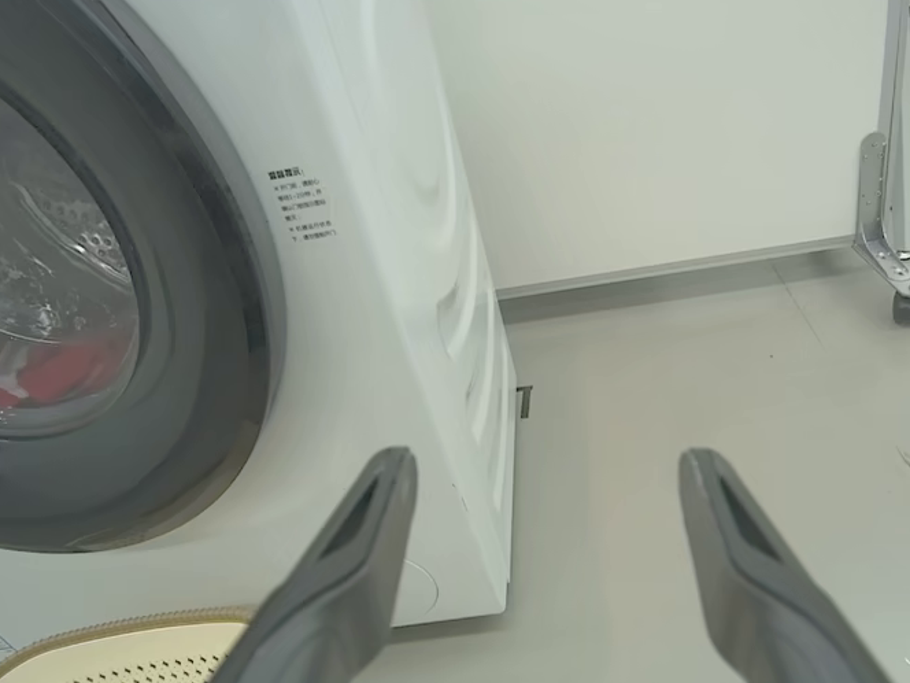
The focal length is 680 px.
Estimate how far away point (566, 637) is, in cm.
61.5
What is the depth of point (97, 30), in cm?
30.9
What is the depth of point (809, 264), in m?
1.095
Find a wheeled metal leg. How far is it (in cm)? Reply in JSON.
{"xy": [872, 244], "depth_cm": 97.7}
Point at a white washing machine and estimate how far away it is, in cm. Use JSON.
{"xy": [67, 281], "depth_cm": 48.0}
